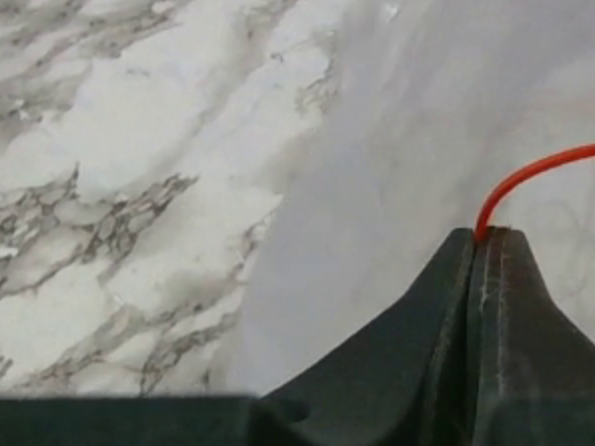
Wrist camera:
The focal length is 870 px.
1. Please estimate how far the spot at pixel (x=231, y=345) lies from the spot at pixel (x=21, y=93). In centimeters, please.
19.0
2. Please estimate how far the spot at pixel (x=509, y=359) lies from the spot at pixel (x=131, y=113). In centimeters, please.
43.5
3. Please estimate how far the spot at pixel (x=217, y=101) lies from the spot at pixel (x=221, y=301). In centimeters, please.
13.1
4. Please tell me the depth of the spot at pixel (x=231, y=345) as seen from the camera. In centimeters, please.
42.0
